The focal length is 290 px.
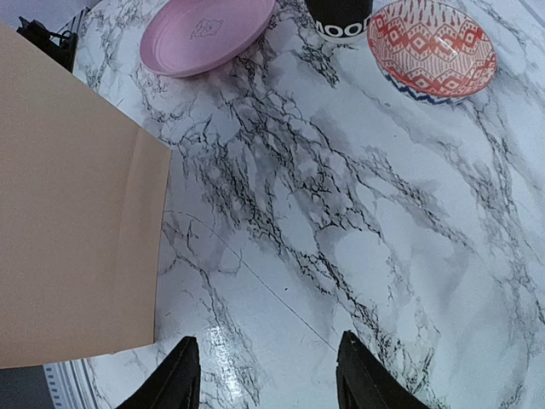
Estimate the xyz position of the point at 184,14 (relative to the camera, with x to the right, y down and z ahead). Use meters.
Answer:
(-0.121, -0.279, 0.365)

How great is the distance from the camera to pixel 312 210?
248 millimetres

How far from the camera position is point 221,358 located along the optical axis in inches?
9.35

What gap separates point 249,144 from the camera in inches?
11.11

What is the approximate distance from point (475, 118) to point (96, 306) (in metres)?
0.367

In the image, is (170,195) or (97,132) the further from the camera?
(170,195)

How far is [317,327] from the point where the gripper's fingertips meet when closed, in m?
0.144

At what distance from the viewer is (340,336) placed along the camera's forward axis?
0.707 ft

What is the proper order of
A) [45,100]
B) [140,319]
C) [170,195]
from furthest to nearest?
[170,195]
[140,319]
[45,100]

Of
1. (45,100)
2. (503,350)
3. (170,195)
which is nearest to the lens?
(45,100)

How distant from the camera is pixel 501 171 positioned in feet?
0.669

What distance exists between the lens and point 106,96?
1.246ft

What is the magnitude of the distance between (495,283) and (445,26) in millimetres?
240

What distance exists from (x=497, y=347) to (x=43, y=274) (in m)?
0.343

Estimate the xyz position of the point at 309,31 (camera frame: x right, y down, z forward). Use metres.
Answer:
(0.051, -0.198, 0.299)

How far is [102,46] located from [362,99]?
472 mm

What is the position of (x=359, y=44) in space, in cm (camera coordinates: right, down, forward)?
(10.2, -17.1, 27.6)

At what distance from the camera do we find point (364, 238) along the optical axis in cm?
23.0

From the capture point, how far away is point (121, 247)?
0.223 meters

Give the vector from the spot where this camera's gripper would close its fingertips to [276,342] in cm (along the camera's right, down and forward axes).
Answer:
(0.8, 6.5, 13.5)

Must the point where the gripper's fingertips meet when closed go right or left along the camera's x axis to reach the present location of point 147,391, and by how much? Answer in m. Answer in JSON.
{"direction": "left", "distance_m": 0.031}

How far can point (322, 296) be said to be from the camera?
0.228 meters

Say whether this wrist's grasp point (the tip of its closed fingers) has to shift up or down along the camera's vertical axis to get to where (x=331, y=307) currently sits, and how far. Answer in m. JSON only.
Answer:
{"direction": "down", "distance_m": 0.032}

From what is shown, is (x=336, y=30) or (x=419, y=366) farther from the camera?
(x=336, y=30)

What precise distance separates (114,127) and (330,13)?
0.221 m

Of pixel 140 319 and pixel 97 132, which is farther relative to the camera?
pixel 140 319

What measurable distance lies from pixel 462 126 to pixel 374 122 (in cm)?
8.7
